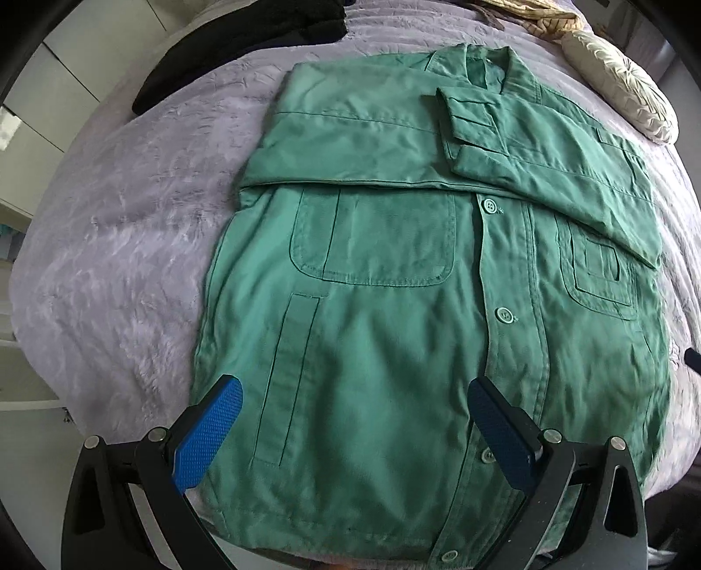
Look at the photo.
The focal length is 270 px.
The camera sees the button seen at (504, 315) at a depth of 17 cm.
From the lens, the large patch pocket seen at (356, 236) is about 20 cm away.
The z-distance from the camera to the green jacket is 20 cm.
